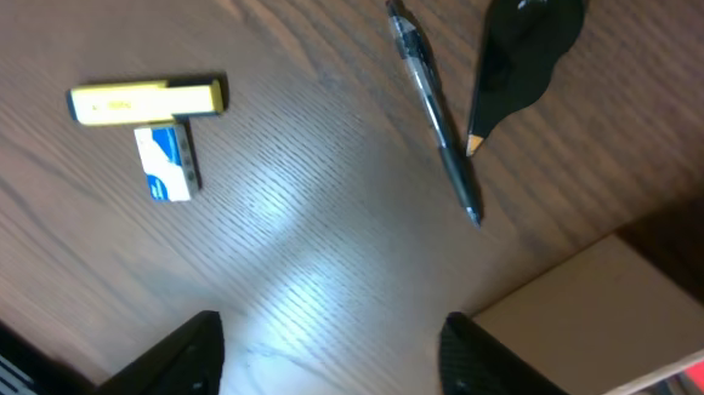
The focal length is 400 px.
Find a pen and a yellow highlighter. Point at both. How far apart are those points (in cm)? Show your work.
Pen: pixel (410, 43), depth ≈ 22.1 cm
Yellow highlighter: pixel (170, 101), depth ≈ 25.7 cm
Difference across the image ≈ 15.2 cm
Depth difference = 25.7 - 22.1 = 3.6 cm
Total distance = √(difference across the image² + depth difference²) = √(15.2² + 3.6²) = 15.6 cm
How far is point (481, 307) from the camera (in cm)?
26.9
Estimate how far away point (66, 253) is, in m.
0.337
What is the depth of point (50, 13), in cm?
27.2
